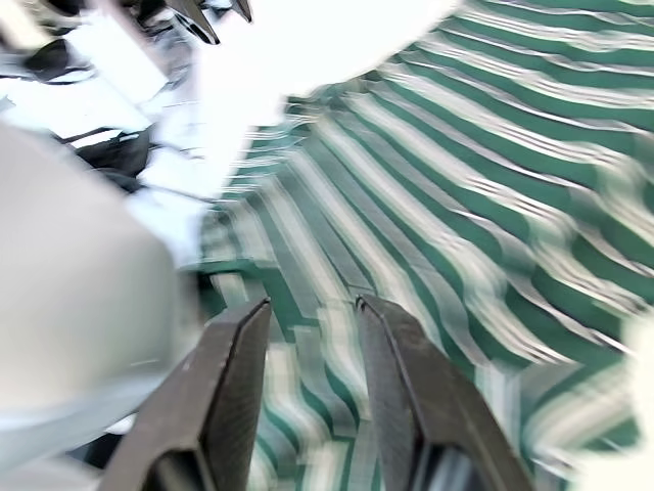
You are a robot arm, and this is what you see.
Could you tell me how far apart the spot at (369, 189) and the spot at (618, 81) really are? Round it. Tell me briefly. I get 16 cm.
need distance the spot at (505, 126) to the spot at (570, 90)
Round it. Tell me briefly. Looks like 4 cm.
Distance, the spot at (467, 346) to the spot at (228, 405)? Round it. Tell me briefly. roughly 14 cm
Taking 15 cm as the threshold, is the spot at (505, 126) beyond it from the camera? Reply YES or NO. YES
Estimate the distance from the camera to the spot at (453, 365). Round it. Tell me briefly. Around 6 cm.
